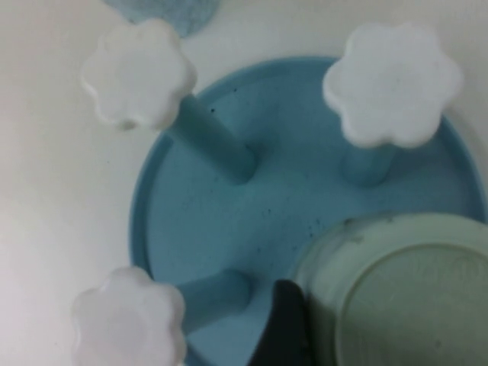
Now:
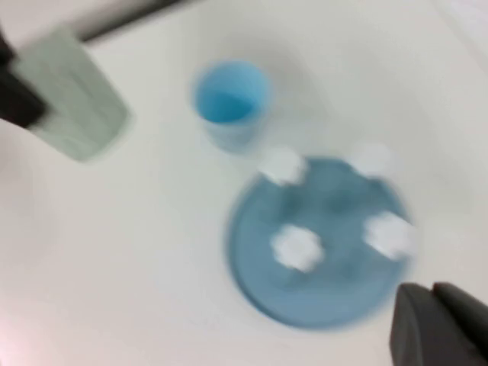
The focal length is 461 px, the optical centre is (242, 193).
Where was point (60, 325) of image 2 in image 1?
out of view
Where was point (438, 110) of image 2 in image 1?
out of view
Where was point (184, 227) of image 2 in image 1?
[93, 186]
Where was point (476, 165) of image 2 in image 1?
out of view
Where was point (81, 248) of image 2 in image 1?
out of view
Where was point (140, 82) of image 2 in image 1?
out of view
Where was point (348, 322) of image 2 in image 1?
out of view
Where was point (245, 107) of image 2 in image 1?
out of view
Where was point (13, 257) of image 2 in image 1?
out of view
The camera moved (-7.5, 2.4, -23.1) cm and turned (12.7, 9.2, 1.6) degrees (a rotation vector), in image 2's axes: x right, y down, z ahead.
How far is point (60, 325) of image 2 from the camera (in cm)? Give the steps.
Same point in image 1: out of view, so can't triangulate
Estimated depth ≈ 46.5 cm
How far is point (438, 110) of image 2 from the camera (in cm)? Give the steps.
Same point in image 1: out of view, so can't triangulate
Estimated depth ≈ 53.5 cm
